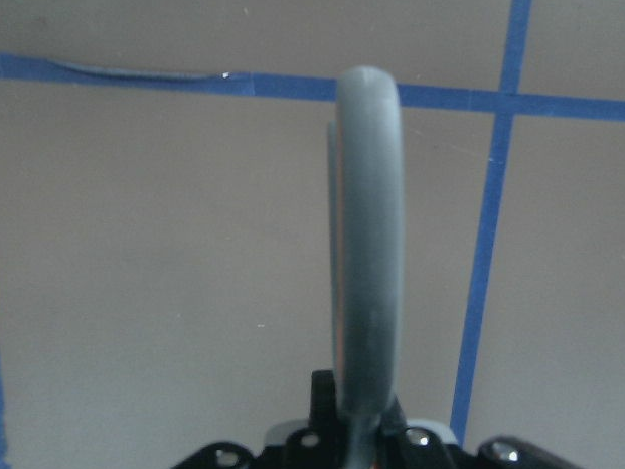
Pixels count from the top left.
Estimate depth: the surface at column 423, row 20. Roughly is fine. Don't use digits. two hundred eleven millimetres
If you stretched a string from the surface at column 128, row 316 straight to the surface at column 245, row 413, how long would it be? Roughly is fine. Don't use digits. seventy-seven millimetres
In terms of depth, which comes first from the camera: the surface at column 208, row 322 or the surface at column 380, row 361? the surface at column 380, row 361
Which is nearer to us in this shot, the surface at column 188, row 142 or the surface at column 245, row 413? the surface at column 188, row 142
Camera distance of the surface at column 128, row 316? Roughly is fine. Don't use digits. two hundred twenty-two millimetres
depth of the surface at column 7, row 64
Roughly is fine. Don't use digits. one hundred ninety-two millimetres
Could you tell me how far apart the surface at column 380, row 361 and the surface at column 208, row 322 really are? Roughly is fine. Don't use digits. one hundred forty millimetres
